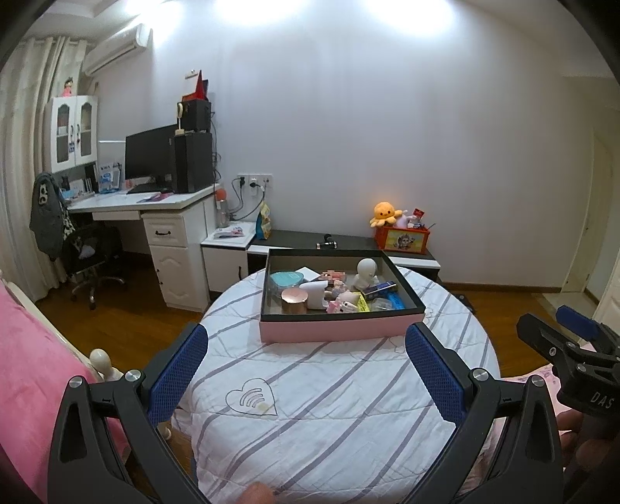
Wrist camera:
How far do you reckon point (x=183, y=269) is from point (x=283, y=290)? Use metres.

1.106

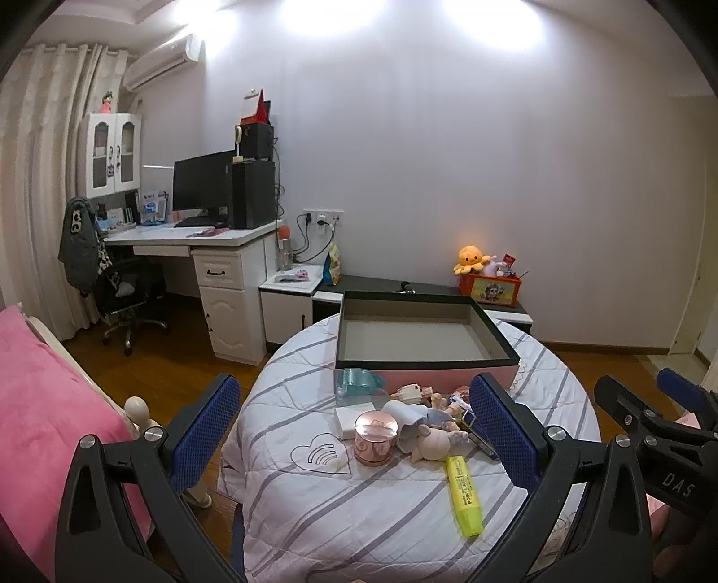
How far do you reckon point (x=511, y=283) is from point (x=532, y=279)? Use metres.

0.342

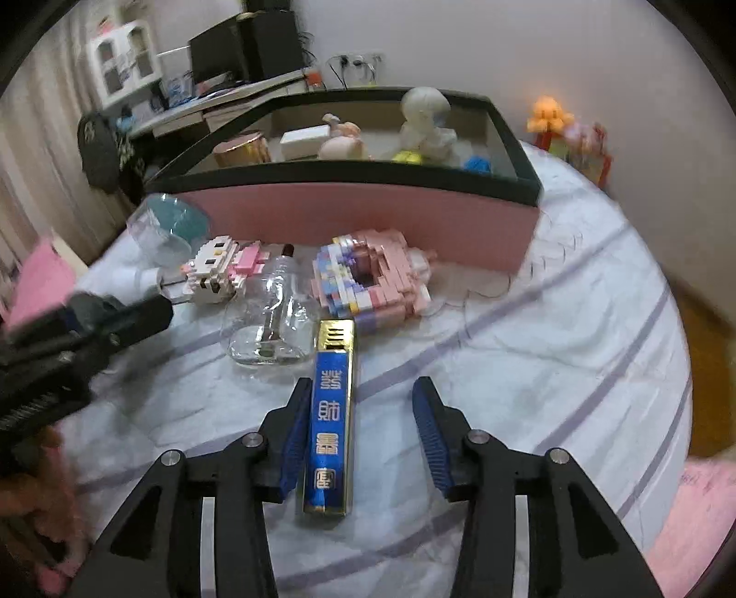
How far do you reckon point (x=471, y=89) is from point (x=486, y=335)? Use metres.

1.332

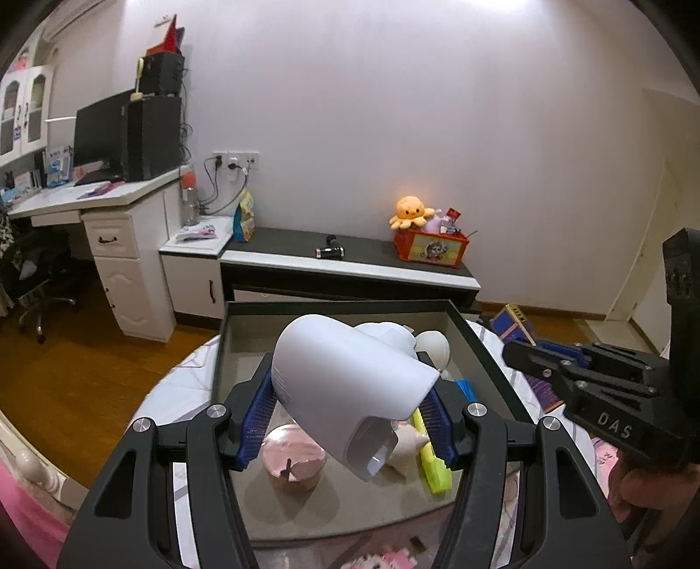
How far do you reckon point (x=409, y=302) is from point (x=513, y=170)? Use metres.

1.421

